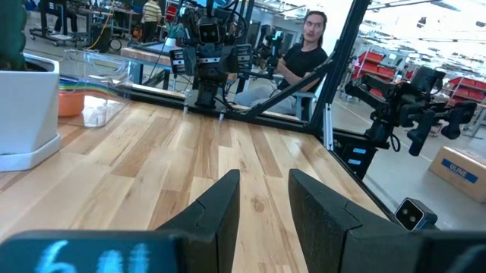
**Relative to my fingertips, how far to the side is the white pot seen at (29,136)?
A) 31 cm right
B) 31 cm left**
B

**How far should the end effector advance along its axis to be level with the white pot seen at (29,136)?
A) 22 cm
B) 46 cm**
A

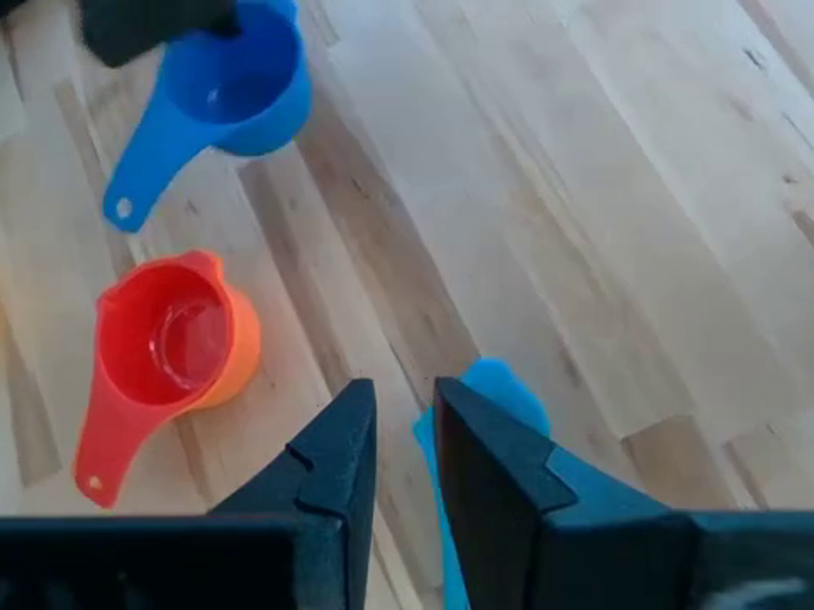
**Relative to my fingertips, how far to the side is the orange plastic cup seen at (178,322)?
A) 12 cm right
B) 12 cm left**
B

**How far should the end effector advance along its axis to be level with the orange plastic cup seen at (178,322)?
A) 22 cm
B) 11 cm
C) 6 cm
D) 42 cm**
A

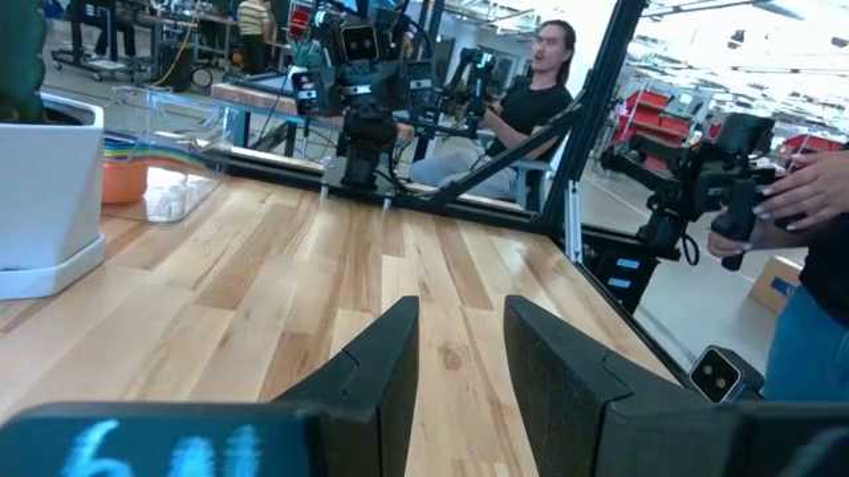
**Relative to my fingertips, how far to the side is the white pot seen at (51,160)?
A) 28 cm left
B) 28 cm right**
A

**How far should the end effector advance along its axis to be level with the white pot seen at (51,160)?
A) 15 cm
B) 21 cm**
B

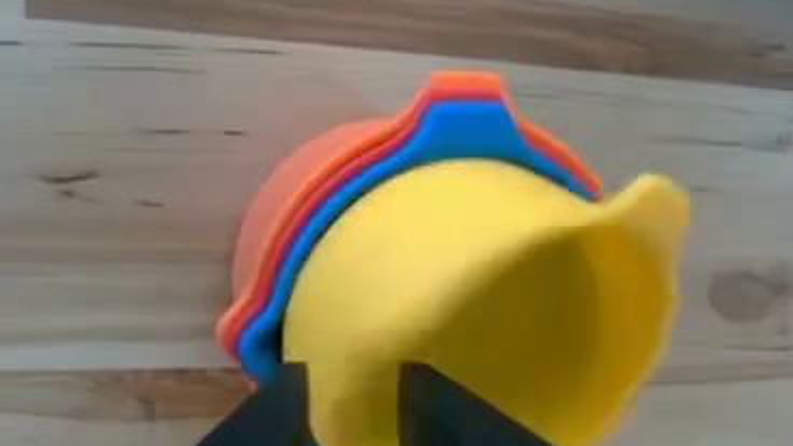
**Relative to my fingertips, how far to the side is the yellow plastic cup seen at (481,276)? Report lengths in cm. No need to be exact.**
2 cm right.

